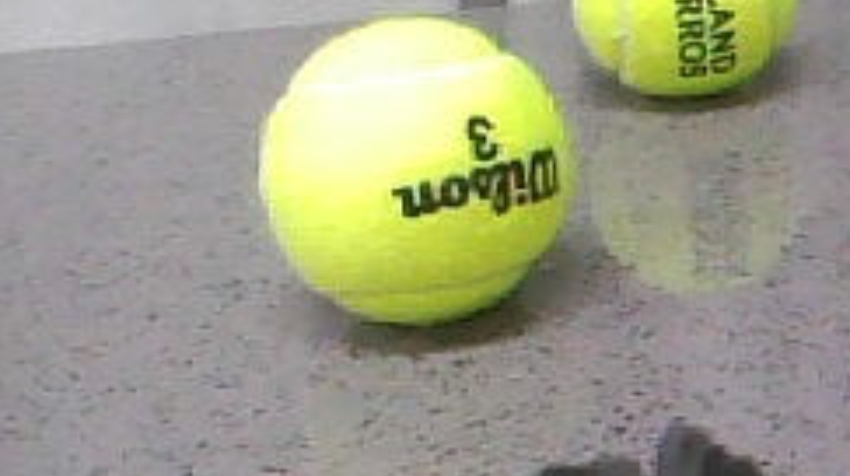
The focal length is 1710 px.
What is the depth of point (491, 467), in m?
0.325
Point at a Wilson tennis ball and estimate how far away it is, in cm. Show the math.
Location: (418, 166)
Edge pixels: (286, 86), (540, 255)
Apparent size = √((540 - 286)² + (255 - 86)²) = 305 px
Real size ≈ 6.5 cm
Distance from the camera = focal length × real size / apparent size = 1710 × 6.5 / 305 = 36.4 cm
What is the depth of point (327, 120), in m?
0.358
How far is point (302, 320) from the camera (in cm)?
39.6
